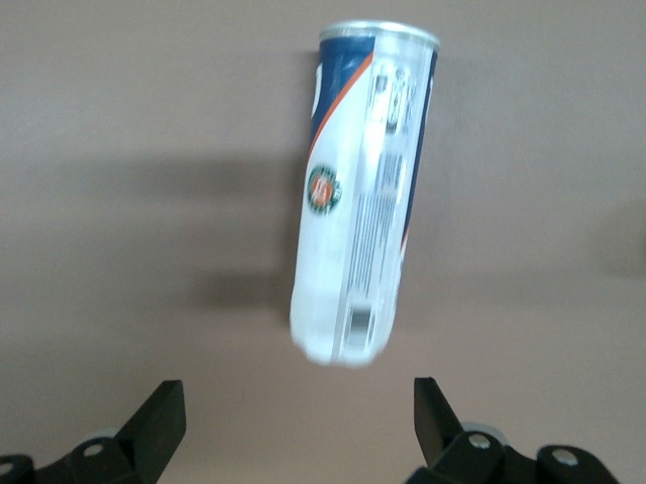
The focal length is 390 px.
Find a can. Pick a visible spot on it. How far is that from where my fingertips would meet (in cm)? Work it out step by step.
Where the fingertips would meet: pixel (299, 385), depth ~ 16.4 cm
Can: pixel (363, 193), depth ~ 22.8 cm
Ahead = object depth - fingertip depth = 22.8 - 16.4 = 6.4 cm
Right of the fingertips ~ 3.3 cm
Down from the fingertips ~ -8.9 cm
Total distance = sqrt(ahead**2 + right**2 + down**2) = sqrt(6.4**2 + 3.3**2 + (-8.9)**2) = 11.4 cm
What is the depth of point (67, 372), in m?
0.34
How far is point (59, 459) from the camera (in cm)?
36.1
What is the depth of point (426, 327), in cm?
32.8
